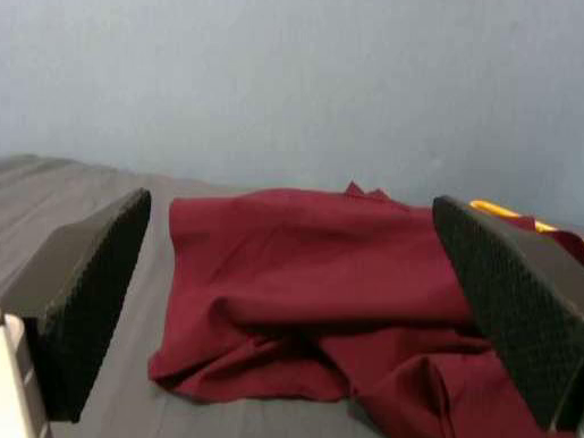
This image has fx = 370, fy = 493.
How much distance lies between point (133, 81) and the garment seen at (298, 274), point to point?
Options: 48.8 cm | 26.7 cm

48.8 cm

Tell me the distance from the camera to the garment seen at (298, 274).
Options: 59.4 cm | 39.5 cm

39.5 cm

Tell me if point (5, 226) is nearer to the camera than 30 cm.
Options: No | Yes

No

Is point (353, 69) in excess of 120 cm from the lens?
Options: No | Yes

No

